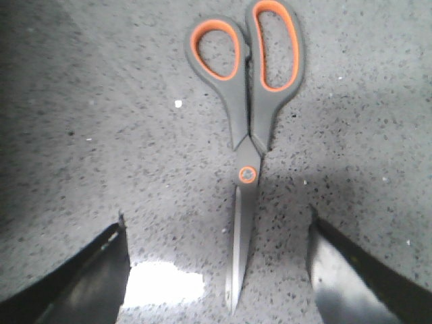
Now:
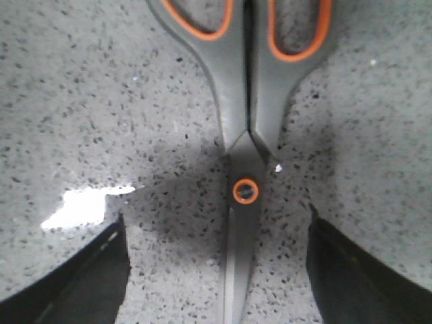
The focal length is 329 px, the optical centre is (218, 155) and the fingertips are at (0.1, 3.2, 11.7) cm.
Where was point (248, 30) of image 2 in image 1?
[249, 77]
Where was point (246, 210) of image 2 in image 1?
[248, 189]
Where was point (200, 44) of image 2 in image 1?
[219, 82]
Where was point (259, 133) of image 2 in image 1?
[256, 136]
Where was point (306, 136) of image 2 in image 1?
[289, 142]
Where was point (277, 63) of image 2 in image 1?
[266, 92]
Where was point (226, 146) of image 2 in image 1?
[234, 144]
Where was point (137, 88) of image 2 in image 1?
[179, 111]
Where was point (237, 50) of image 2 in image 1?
[242, 86]
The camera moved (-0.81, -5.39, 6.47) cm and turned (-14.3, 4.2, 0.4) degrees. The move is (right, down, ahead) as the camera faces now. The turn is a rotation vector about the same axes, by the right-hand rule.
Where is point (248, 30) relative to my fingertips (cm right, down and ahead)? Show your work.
In image 1: (249, 77)
Lens distortion: small
Corrected for the turn = (249, 77) rotated by (14.3, -4.2, -0.4) degrees = (226, -17)
Shift in y = -17 - 30 = -47 px
Pixels from centre = -17 - 155 = -172 px
Depth = (focal length * move down - pixels from centre * move ahead) / shift = (329 * (-5.39) - (-172) * 6.47) / (-47) = (-1773.31 - (-1112.84)) / (-47) = -660.47 / (-47) = 14.1 cm
Right of the camera = (x - centre x) * depth / focal length = (248 - 218) * 14.1 / 329 = 1.3 cm
Down from the camera = (y - centre y) * depth / focal length = (30 - 155) * 14.1 / 329 = -5.4 cm
From the fingertips = (right, down, depth) - fingertips = (1.3, -5.4, 14.1) - (0.1, 3.2, 11.7) = (1.2, -8.6, 2.4) cm
Between the fingers? no
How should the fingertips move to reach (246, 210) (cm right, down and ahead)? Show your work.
In image 1: (248, 189)
Lens distortion: small
Corrected for the turn = (248, 189) rotated by (14.3, -4.2, -0.4) degrees = (224, 106)
Shift in y = 106 - 210 = -104 px
Pixels from centre = 106 - 155 = -49 px
Depth = (focal length * move down - pixels from centre * move ahead) / shift = (329 * (-5.39) - (-49) * 6.47) / (-104) = (-1773.31 - (-317.03)) / (-104) = -1456.28 / (-104) = 14.0 cm
Right of the camera = (x - centre x) * depth / focal length = (246 - 218) * 14.0 / 329 = 1.2 cm
Down from the camera = (y - centre y) * depth / focal length = (210 - 155) * 14.0 / 329 = 2.3 cm
From the fingertips = (right, down, depth) - fingertips = (1.2, 2.3, 14.0) - (0.1, 3.2, 11.7) = (1.1, -0.9, 2.3) cm
Between the fingers? no
